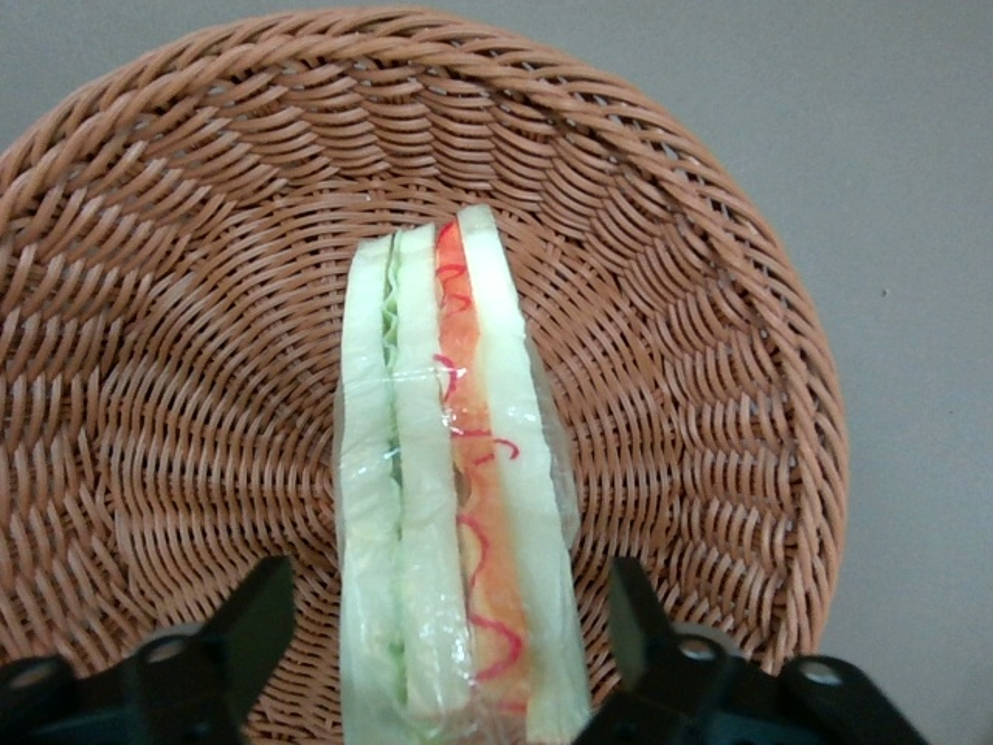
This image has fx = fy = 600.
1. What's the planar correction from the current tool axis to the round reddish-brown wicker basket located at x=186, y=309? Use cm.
Left by 10.0 cm and up by 6.8 cm
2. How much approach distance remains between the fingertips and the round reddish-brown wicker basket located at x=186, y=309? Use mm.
64 mm
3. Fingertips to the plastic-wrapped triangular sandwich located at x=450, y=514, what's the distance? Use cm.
4.2 cm
